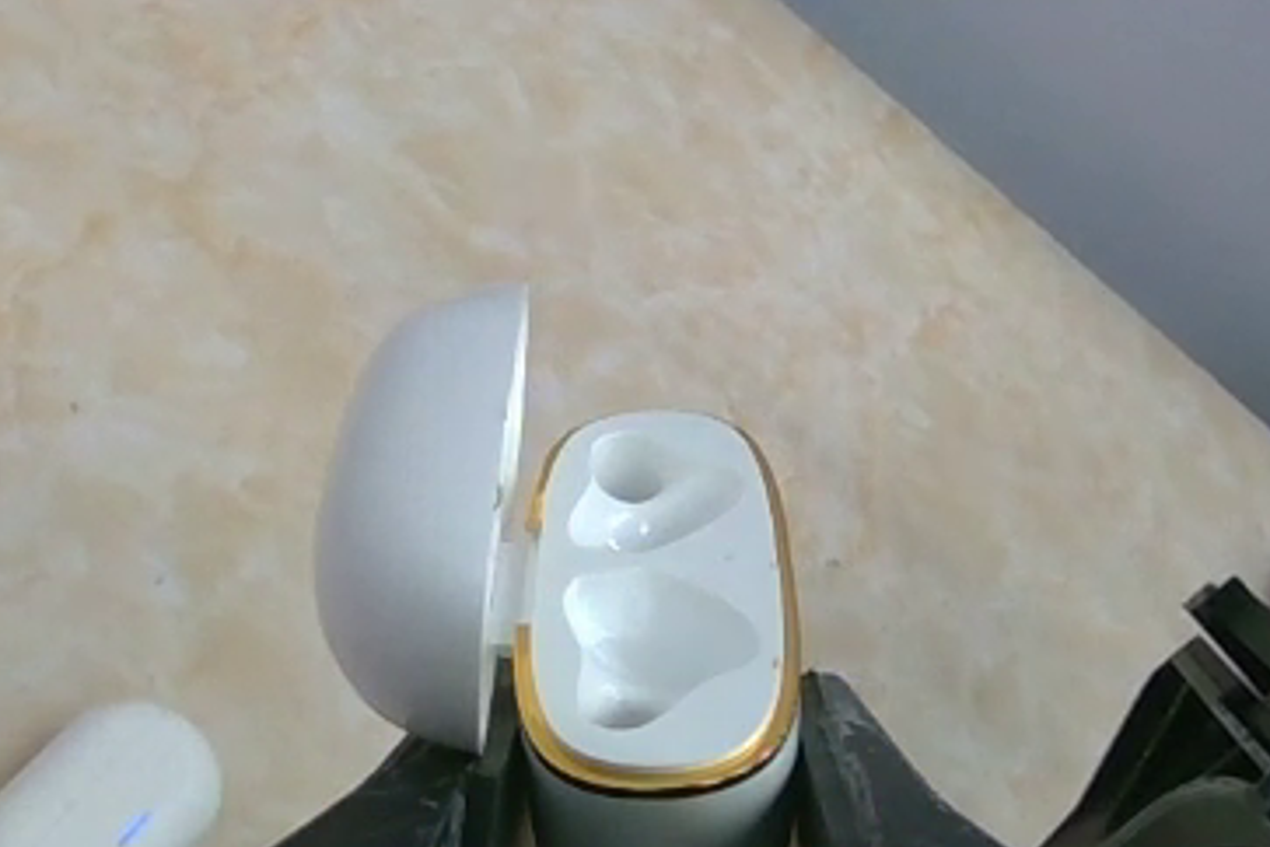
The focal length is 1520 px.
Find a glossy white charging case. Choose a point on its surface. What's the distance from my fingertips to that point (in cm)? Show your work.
Where the fingertips would meet: pixel (654, 711), depth ≈ 14.9 cm
Glossy white charging case: pixel (614, 575), depth ≈ 12.0 cm
Ahead = object depth − fingertip depth = 12.0 − 14.9 = -2.9 cm
Right of the fingertips ≈ -0.3 cm
Down from the fingertips ≈ -1.4 cm
Straight-line distance = √(ahead² + right² + down²) = √((-2.9)² + (-0.3)² + (-1.4)²) = 3.2 cm
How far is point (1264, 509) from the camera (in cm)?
73.5
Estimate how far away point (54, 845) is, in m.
0.315
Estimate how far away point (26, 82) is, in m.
0.457
